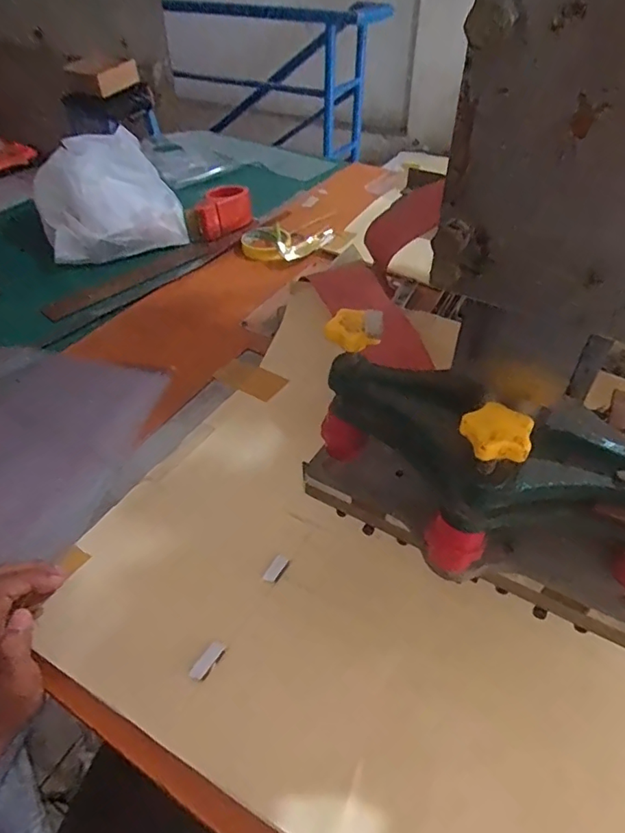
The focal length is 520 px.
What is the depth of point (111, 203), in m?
0.840
